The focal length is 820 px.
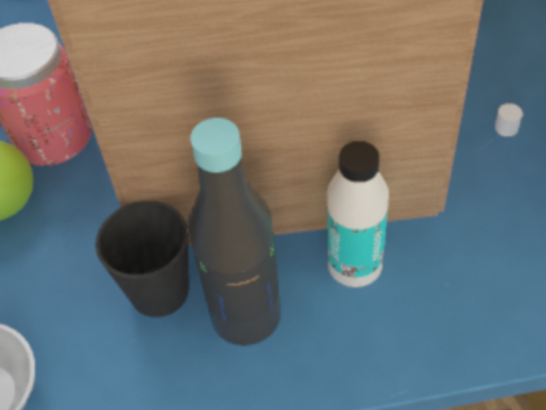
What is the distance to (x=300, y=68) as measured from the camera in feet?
1.889

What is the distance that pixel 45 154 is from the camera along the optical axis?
78.6 cm

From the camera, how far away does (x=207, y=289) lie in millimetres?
626

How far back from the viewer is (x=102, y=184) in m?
0.788

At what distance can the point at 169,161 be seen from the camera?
645 mm
